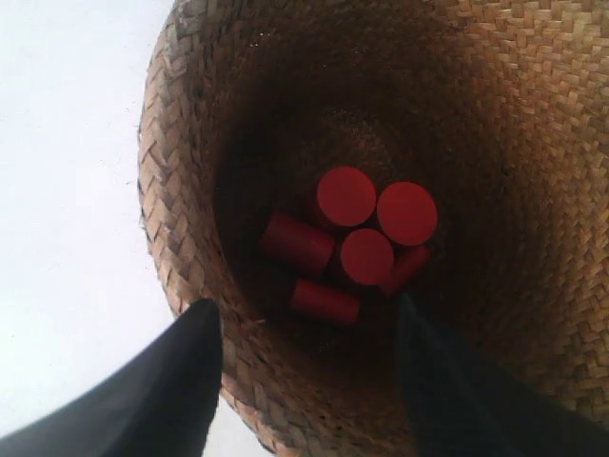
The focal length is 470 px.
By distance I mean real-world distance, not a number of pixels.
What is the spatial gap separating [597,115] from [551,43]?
0.05 metres

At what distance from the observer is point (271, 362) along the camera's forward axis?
185mm

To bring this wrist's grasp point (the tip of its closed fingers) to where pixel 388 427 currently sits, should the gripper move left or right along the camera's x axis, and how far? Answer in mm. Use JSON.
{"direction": "right", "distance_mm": 34}

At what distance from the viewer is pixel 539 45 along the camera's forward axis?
0.28 metres

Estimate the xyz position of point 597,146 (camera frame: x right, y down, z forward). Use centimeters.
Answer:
(17.2, -3.6, 27.8)

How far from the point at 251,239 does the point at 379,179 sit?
0.436 feet

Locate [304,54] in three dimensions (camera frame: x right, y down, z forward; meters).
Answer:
(0.001, -0.100, 0.308)

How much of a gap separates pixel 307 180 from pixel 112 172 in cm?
16.3

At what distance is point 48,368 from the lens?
0.34 m

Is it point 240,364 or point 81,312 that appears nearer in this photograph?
point 240,364

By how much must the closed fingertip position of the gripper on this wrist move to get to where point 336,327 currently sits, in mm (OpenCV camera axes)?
(26, 68, 268)

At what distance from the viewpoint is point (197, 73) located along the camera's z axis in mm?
177

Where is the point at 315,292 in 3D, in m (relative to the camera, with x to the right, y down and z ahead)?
(0.010, 0.069, 0.376)

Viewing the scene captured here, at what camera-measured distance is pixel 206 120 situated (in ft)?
0.69

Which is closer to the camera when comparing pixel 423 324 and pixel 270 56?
pixel 423 324

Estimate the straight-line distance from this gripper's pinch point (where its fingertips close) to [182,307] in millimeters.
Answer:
51

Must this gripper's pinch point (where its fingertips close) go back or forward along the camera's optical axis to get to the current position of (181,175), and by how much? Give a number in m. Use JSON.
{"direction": "forward", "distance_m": 0.043}

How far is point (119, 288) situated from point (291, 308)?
0.13 m

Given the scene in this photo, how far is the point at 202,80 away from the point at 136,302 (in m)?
0.23

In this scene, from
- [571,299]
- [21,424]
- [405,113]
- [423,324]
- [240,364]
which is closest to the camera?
[423,324]

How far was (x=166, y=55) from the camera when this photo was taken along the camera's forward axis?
162 millimetres

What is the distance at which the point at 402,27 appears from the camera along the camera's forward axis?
301 mm

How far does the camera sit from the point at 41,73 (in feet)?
1.25

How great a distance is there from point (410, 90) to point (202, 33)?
230mm

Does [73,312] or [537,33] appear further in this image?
[73,312]

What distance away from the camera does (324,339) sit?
38.7cm

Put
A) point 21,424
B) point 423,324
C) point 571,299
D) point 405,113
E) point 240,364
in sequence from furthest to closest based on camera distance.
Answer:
1. point 405,113
2. point 21,424
3. point 571,299
4. point 240,364
5. point 423,324
